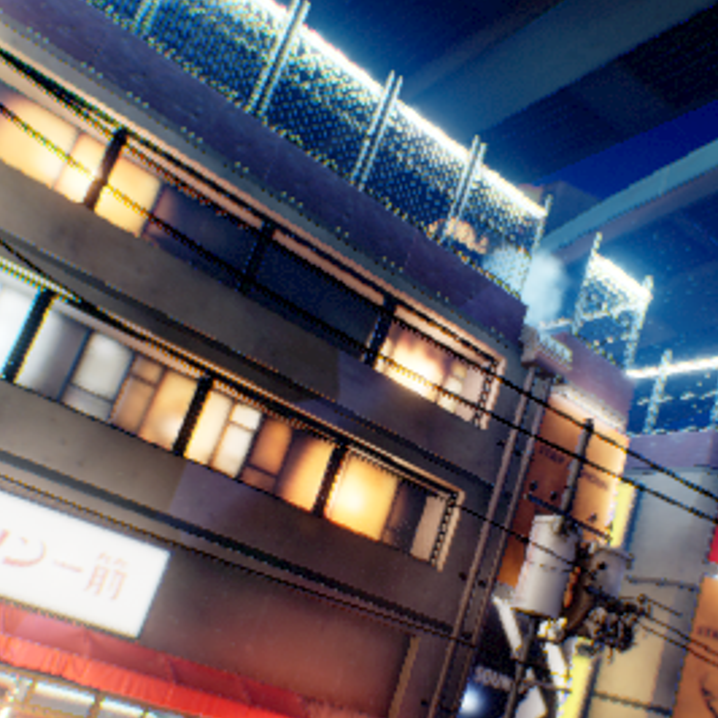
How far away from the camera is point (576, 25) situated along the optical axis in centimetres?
2682

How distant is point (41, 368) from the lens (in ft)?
47.0

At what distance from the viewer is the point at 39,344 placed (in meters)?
14.4

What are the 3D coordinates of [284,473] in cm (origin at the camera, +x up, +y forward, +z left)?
(-225, 1622, 135)

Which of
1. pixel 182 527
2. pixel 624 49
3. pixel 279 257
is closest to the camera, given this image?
pixel 182 527

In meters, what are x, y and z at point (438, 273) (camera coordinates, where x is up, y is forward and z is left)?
(1.59, 17.51, -1.65)

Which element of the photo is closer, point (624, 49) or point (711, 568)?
point (711, 568)

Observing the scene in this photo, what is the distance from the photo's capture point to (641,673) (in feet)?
64.0

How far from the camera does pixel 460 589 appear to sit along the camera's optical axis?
54.7 ft

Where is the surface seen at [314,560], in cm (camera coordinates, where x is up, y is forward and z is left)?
(-365, 1513, 75)

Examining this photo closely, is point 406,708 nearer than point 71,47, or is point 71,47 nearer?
point 71,47

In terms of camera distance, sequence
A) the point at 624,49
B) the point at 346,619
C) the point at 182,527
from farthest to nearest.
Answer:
the point at 624,49 → the point at 346,619 → the point at 182,527

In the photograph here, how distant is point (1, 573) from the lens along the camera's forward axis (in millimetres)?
12775

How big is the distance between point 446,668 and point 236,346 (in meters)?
7.17

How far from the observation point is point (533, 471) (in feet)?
58.5

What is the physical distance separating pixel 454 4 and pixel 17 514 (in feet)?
77.3

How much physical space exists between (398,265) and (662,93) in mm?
18229

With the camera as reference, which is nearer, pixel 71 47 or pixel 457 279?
pixel 71 47

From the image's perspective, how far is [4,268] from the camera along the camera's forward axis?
13465 millimetres

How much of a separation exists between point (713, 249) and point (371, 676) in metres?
25.5

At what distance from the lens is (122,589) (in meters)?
13.6

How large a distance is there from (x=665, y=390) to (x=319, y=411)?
33.3 m

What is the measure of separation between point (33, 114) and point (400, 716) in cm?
1219
